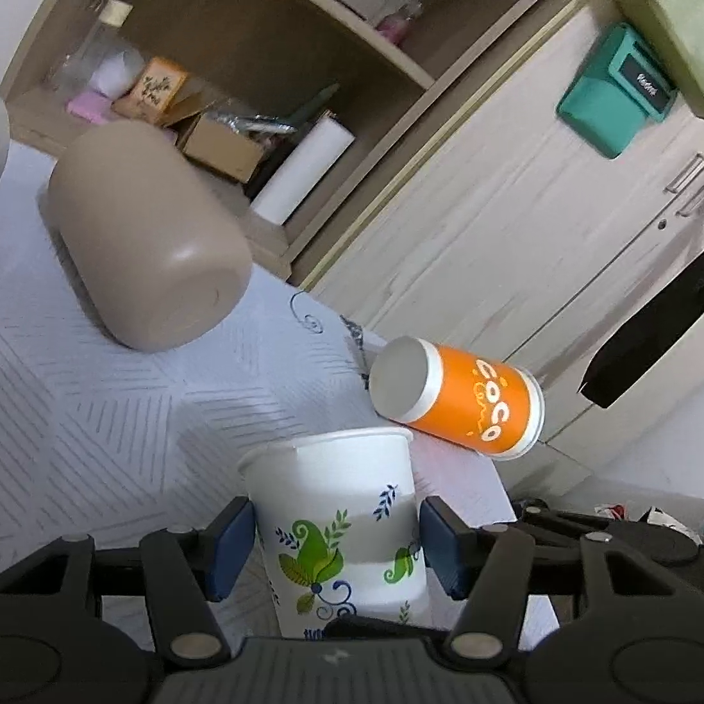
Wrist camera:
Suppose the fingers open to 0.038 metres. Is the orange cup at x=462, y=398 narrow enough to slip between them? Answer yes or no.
No.
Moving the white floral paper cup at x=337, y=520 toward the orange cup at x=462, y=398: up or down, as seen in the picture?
Up.
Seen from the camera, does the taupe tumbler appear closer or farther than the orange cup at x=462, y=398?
Closer.
